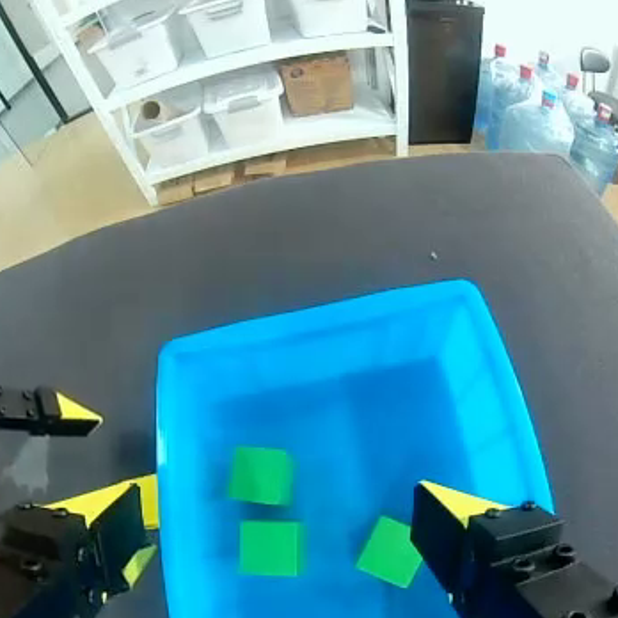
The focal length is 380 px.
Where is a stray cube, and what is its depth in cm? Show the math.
Location: (261, 480)
Opposite edges: (232, 472), (292, 479)
Apparent size = √((292 - 232)² + (479 - 472)²) = 60 px
True size ≈ 3.2 cm
Distance = focal length × true size / apparent size = 380 × 3.2 / 60 = 20.3 cm
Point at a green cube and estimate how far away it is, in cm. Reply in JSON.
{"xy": [391, 556], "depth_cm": 15.8}
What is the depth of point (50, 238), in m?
1.632
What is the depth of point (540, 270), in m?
0.245
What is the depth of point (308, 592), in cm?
18.4
